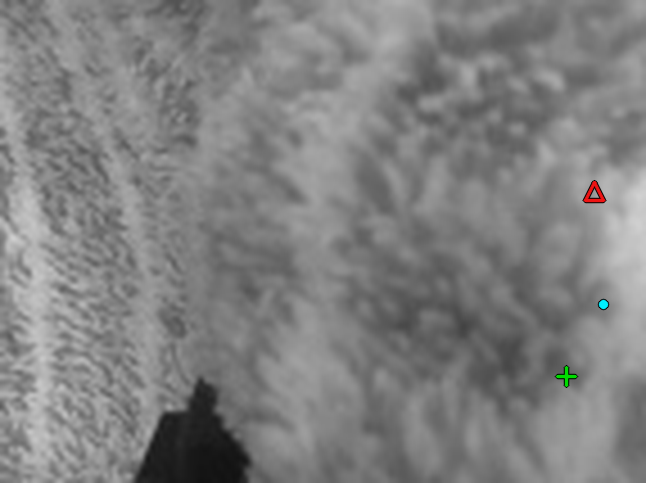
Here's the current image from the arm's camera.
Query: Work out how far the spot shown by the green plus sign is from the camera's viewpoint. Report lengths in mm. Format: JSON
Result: {"estimate_mm": 63}
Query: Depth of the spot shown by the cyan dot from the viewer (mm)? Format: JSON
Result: {"estimate_mm": 63}
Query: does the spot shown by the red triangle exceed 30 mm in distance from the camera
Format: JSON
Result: {"estimate": true}
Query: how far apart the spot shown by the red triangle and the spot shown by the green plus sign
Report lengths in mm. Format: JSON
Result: {"estimate_mm": 12}
